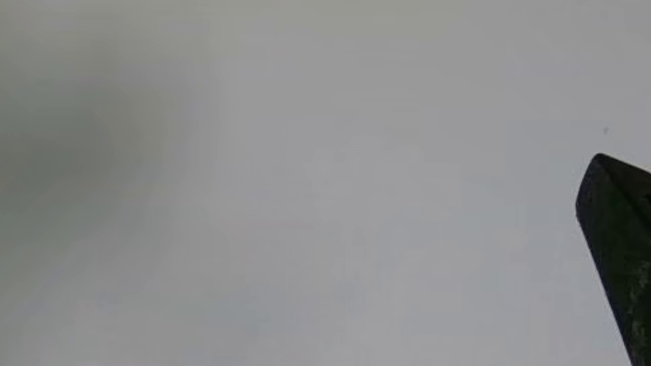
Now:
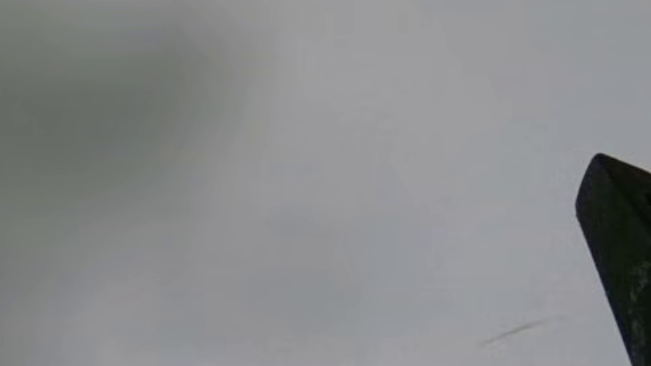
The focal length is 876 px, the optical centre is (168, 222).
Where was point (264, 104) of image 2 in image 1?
[240, 270]
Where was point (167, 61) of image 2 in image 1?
[158, 237]
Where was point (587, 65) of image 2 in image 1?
[511, 229]
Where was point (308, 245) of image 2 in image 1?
out of view
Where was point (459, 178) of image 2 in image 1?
[408, 328]
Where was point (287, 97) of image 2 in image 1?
[259, 264]
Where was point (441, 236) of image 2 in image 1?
out of view
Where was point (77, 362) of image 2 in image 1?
out of view
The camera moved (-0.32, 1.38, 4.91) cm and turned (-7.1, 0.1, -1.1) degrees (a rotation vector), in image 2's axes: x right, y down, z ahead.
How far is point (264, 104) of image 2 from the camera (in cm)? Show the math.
In image 1: (240, 270)
Lens distortion: small
With the camera's turn undone = (240, 270) rotated by (7.1, -0.1, 1.1) degrees = (239, 163)
Shift in y = 163 - 104 = 59 px
Pixels from centre = 163 - 222 = -59 px
Depth = (focal length * move down - pixels from centre * move ahead) / shift = (876 * 1.38 - (-59) * 4.91) / 59 = (1208.88 - (-289.69)) / 59 = 1498.57 / 59 = 25.4 cm
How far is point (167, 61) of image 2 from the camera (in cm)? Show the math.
In image 1: (158, 237)
Lens distortion: small
With the camera's turn undone = (158, 237) rotated by (7.1, -0.1, 1.1) degrees = (157, 128)
Shift in y = 128 - 61 = 67 px
Pixels from centre = 128 - 222 = -94 px
Depth = (focal length * move down - pixels from centre * move ahead) / shift = (876 * 1.38 - (-94) * 4.91) / 67 = (1208.88 - (-461.54)) / 67 = 1670.42 / 67 = 24.9 cm
